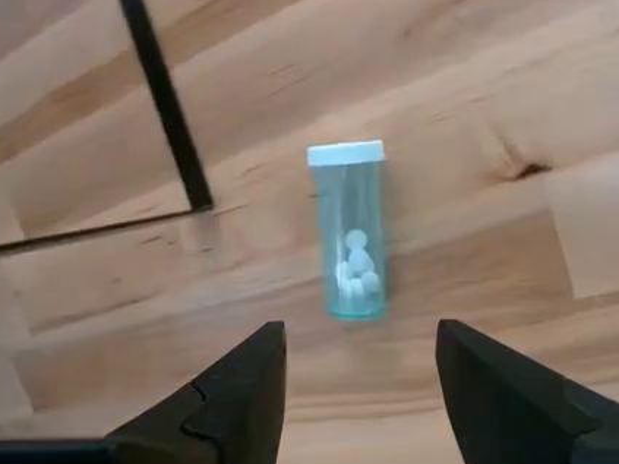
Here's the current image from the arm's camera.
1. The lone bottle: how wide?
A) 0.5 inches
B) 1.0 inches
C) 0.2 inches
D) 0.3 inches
B) 1.0 inches
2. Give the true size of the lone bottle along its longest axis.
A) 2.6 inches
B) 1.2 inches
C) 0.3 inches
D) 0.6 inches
A) 2.6 inches
